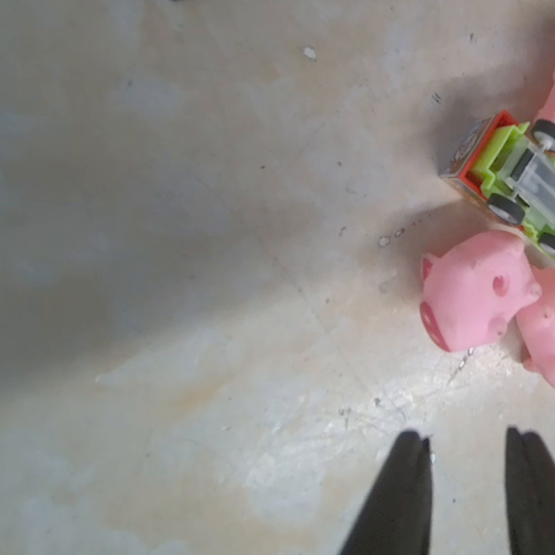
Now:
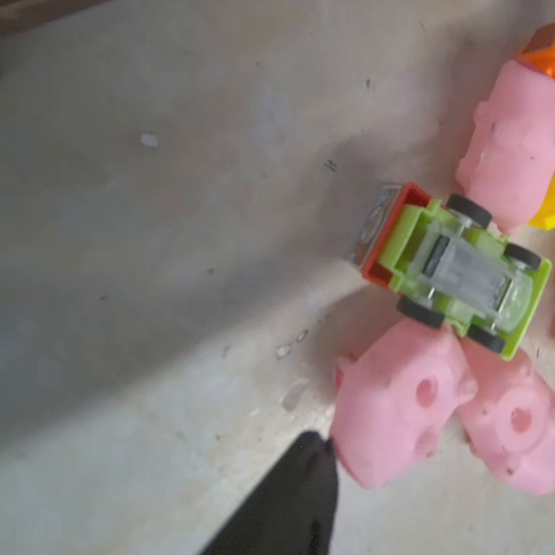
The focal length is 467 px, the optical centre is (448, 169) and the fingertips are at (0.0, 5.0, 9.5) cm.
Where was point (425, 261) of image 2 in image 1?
[512, 168]
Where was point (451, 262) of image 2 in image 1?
[533, 173]
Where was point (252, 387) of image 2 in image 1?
[358, 266]
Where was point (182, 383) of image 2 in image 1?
[307, 249]
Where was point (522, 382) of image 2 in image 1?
out of view
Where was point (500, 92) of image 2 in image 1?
out of view
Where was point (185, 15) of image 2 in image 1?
out of view
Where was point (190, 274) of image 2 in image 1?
[325, 162]
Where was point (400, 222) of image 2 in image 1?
[494, 138]
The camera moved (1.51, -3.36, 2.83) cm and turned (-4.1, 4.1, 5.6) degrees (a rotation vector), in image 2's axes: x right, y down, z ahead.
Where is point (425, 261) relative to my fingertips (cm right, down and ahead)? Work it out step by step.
Same point in image 1: (512, 168)
Lens distortion: small
Corrected for the turn = (512, 168) rotated by (4.1, -4.1, -5.6) degrees = (476, 130)
Disparity in y = 130 - 261 = -131 px
Pixels from centre = 130 - 169 = -39 px
Depth = (focal length · move down - pixels from centre · move ahead) / disparity = (467 · (-3.36) - (-39) · 2.83) / (-131) = (-1569.12 - (-110.37)) / (-131) = -1458.75 / (-131) = 11.1 cm
Right of the camera ≈ -0.6 cm
Down from the camera ≈ 2.0 cm
From the fingertips = (right, down, depth) - fingertips = (-0.6, 2.0, 11.1) - (0.0, 5.0, 9.5) = (-0.6, -3.0, 1.6) cm
Would the fingertips close on that exact spot? no
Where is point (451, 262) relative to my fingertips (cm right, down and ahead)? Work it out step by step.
Same point in image 1: (533, 173)
Lens distortion: small
Corrected for the turn = (533, 173) rotated by (4.1, -4.1, -5.6) degrees = (497, 133)
Disparity in y = 133 - 262 = -129 px
Pixels from centre = 133 - 169 = -36 px
Depth = (focal length · move down - pixels from centre · move ahead) / disparity = (467 · (-3.36) - (-36) · 2.83) / (-129) = (-1569.12 - (-101.88)) / (-129) = -1467.24 / (-129) = 11.4 cm
Right of the camera ≈ 0.1 cm
Down from the camera ≈ 2.1 cm
From the fingertips = (right, down, depth) - fingertips = (0.1, 2.1, 11.4) - (0.0, 5.0, 9.5) = (0.1, -2.9, 1.9) cm
Would the fingertips close on that exact spot? no
